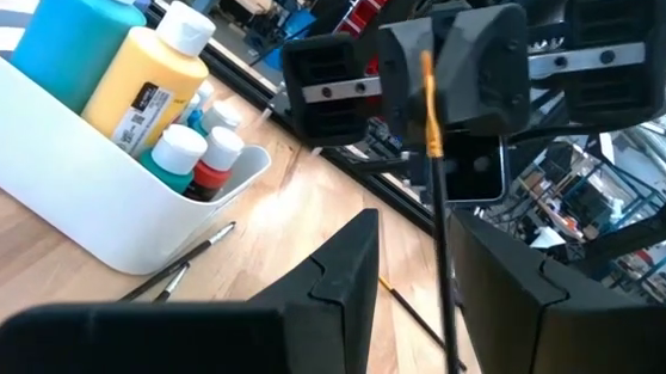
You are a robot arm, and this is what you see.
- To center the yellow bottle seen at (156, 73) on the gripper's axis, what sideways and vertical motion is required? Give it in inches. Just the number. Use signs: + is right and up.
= (-5.7, 1.1)
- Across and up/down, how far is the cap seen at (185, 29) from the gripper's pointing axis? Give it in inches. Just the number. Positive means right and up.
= (-5.0, 2.0)
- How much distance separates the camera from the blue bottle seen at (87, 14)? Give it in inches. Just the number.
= 8.7
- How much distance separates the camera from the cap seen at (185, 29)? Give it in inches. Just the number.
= 9.0
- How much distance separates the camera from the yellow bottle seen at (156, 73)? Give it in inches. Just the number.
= 8.9
